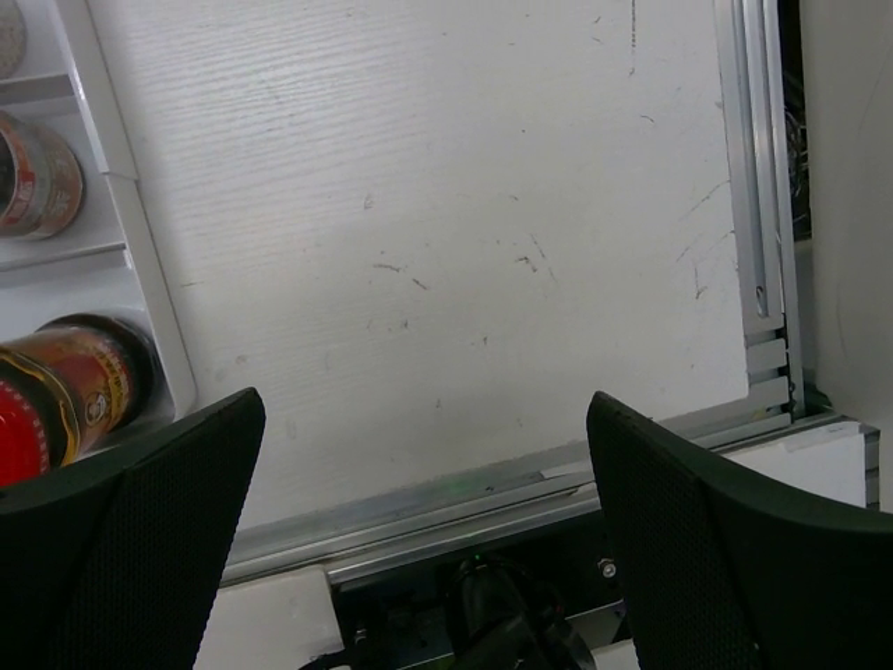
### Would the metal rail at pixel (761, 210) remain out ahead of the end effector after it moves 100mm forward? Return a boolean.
true

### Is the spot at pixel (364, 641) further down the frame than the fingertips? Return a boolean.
true

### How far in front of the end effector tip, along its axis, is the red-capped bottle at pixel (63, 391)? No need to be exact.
roughly 35mm

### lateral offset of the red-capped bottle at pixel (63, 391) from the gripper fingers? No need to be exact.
142mm to the left

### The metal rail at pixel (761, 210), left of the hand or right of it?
right

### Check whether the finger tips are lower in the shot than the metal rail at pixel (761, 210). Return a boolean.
true

